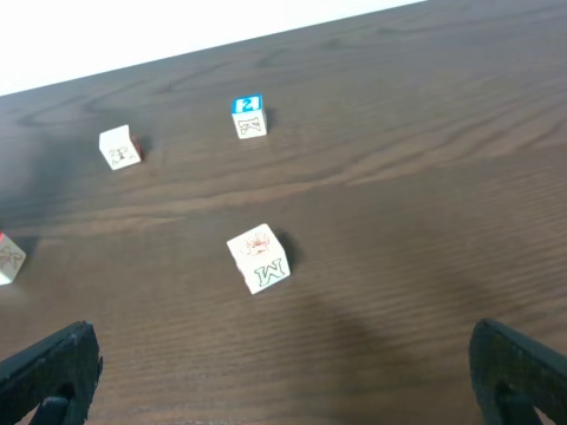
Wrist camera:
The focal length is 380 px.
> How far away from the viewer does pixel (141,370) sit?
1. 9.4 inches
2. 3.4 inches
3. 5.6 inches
1.
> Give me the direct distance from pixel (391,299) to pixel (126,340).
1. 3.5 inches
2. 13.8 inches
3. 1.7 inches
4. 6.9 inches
4.
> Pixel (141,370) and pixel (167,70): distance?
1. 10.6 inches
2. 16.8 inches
2.
